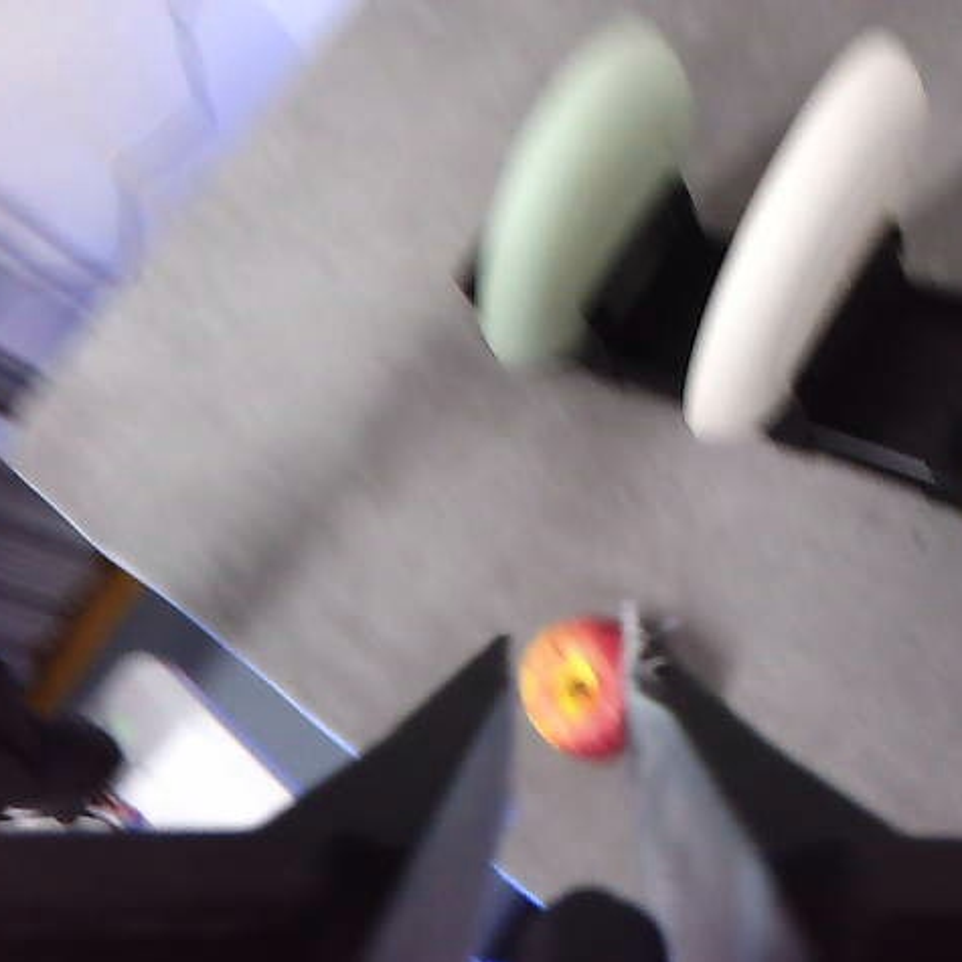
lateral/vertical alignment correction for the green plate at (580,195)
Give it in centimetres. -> Right: 0.4 cm and up: 4.0 cm
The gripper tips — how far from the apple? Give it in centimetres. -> Roughly 31.6 cm
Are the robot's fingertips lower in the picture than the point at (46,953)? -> No
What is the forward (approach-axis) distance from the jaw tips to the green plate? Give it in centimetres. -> Roughly 38.8 cm
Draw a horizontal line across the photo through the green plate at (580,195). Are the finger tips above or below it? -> Below
